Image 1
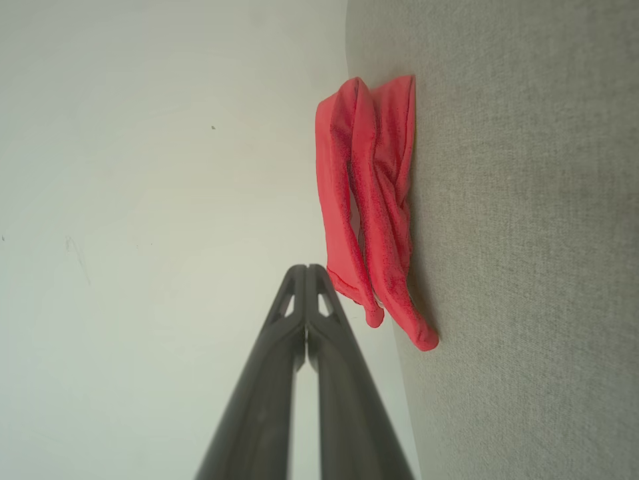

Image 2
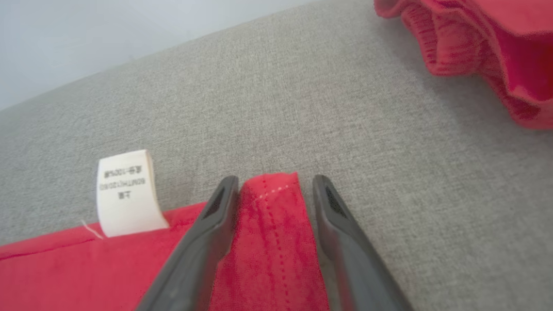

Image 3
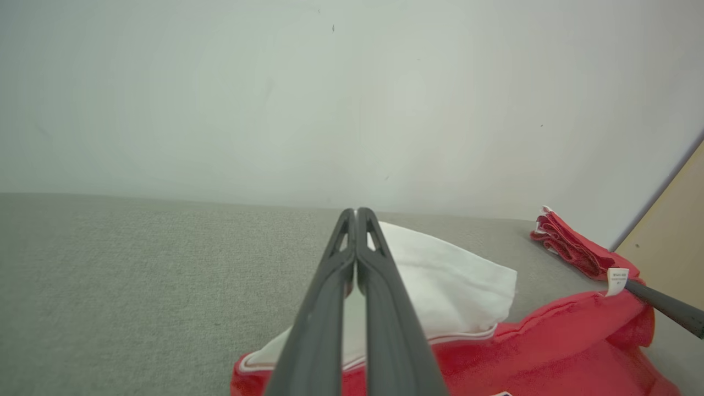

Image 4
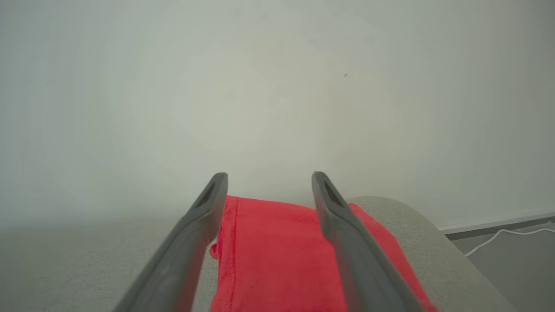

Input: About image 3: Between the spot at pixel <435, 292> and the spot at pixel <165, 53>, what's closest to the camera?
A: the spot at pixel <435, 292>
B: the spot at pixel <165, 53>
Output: A
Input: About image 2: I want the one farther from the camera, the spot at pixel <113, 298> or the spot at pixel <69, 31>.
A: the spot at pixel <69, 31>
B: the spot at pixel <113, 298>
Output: A
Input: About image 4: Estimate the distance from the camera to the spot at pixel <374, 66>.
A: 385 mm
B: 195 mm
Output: A
